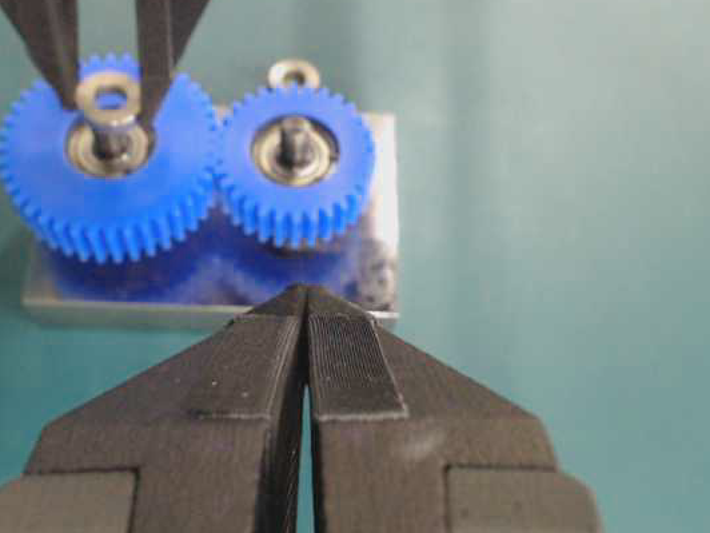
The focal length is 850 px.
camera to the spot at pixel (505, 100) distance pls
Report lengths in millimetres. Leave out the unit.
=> 428
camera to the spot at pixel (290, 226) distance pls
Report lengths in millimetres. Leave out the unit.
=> 315
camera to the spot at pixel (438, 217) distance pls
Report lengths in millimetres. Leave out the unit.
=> 393
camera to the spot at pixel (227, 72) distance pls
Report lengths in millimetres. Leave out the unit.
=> 424
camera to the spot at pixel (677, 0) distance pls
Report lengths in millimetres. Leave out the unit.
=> 470
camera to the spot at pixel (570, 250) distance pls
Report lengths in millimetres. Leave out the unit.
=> 390
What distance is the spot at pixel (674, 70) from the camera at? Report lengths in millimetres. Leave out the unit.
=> 446
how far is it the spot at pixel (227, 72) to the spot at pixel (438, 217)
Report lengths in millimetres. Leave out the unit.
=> 130
